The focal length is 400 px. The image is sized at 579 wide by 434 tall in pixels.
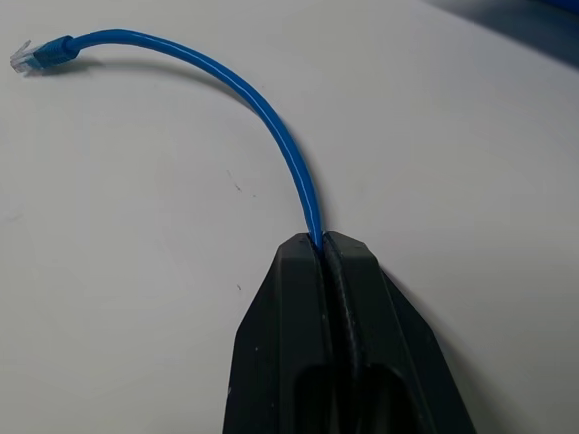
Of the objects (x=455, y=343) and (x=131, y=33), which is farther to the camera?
(x=131, y=33)

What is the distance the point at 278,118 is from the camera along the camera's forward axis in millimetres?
113

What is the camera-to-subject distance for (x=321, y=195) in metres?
0.108

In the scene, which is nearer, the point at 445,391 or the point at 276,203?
the point at 445,391

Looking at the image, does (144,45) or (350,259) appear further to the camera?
(144,45)

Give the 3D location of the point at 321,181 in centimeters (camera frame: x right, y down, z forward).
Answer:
(0.9, -1.0, 11.0)

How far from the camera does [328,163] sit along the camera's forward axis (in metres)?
0.111

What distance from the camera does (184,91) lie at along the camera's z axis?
134 mm

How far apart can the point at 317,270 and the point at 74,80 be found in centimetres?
13.6

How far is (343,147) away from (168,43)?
67mm

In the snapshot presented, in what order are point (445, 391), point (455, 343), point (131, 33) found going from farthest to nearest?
point (131, 33), point (455, 343), point (445, 391)

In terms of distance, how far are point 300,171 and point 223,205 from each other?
25 mm

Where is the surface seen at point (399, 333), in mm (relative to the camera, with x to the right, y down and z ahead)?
(18, 19, 65)

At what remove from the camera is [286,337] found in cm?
6.2

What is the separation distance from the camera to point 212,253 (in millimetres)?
107

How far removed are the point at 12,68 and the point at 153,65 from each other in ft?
0.236

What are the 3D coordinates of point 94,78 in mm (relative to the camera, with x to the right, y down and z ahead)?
(-76, -54, 150)

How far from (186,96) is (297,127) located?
0.043 m

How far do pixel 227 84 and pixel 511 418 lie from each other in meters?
0.112

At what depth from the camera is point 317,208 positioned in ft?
0.325

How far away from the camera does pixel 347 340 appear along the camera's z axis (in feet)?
0.216

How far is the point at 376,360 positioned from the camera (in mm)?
61

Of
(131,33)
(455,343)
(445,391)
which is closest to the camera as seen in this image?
(445,391)
